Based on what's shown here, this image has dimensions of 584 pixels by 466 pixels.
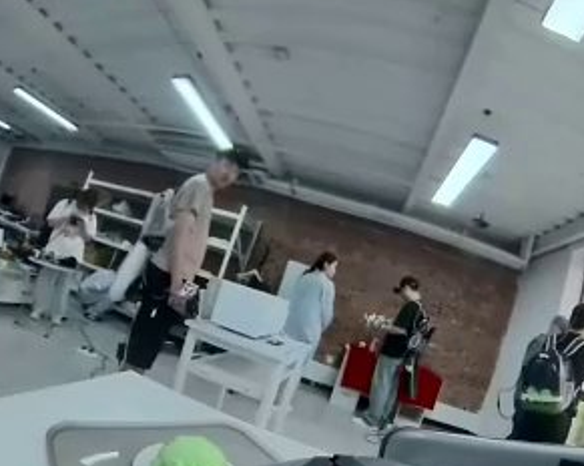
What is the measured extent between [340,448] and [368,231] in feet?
9.467

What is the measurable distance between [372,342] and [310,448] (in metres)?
3.460

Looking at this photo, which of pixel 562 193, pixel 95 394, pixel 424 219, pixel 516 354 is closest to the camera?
pixel 95 394

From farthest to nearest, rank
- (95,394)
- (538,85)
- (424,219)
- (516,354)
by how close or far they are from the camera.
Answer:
1. (424,219)
2. (516,354)
3. (538,85)
4. (95,394)

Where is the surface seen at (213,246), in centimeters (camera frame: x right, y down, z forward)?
(-105.4, 15.8, 412.1)

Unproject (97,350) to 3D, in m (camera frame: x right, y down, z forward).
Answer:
(-1.879, 1.014, 2.530)

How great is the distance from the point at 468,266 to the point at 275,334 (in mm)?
3153

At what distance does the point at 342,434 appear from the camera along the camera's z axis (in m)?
2.289

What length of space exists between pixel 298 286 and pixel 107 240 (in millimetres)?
3422

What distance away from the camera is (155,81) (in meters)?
3.374

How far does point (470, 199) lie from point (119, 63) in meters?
4.261

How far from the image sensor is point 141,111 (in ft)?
13.738

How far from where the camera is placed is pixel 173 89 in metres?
3.448

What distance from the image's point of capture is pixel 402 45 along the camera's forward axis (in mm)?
1919

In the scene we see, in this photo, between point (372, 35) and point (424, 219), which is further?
point (424, 219)

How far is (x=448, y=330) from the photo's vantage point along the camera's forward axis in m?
3.532

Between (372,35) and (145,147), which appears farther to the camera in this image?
(145,147)

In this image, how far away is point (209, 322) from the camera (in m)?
1.675

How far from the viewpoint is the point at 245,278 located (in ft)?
12.572

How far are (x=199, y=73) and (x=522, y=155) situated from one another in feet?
10.238

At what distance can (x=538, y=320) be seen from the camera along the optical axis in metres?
2.727

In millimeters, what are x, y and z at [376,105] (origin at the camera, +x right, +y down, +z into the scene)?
(708, -1143, 2615)

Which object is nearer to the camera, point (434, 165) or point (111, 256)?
point (434, 165)
